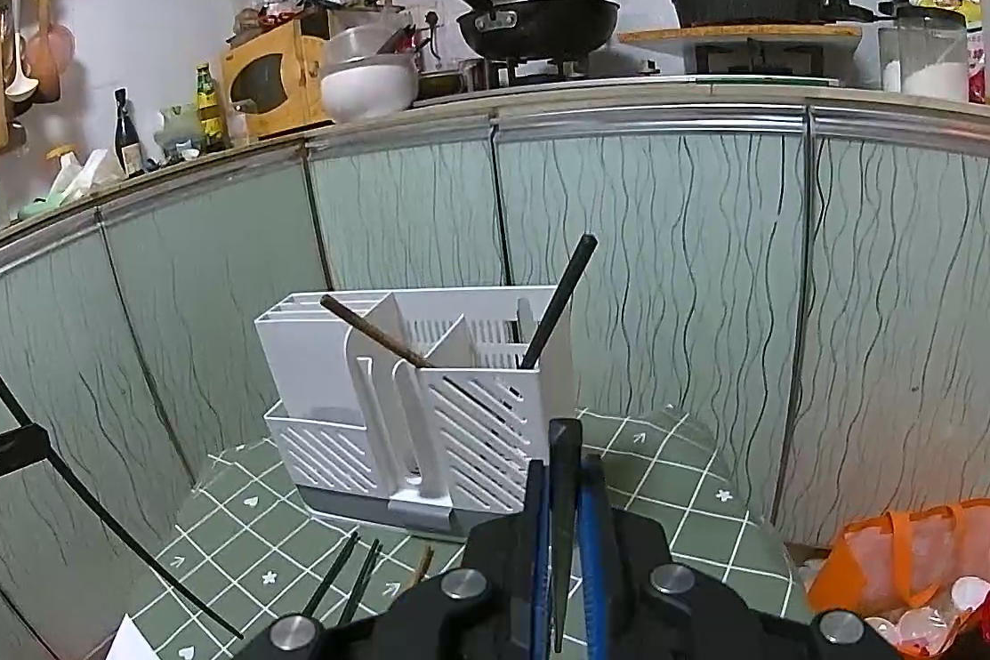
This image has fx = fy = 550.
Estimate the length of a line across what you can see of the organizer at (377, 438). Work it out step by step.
Physical size ≈ 18.5 cm
Opposite edges: (413, 289), (421, 530)
Apparent size = √((421 - 413)² + (530 - 289)²) = 241 px
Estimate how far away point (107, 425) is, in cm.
65.5
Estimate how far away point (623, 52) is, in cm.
115.1
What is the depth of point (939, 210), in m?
0.52
